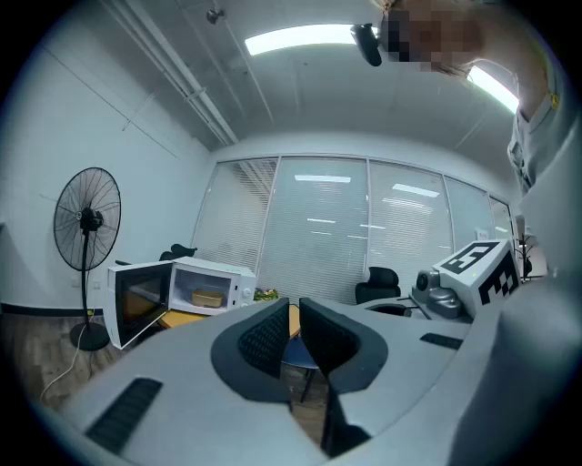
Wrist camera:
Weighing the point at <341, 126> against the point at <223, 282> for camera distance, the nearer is the point at <223, 282>.
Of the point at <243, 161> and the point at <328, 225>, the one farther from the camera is the point at <243, 161>.
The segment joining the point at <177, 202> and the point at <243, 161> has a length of 1.10 metres.
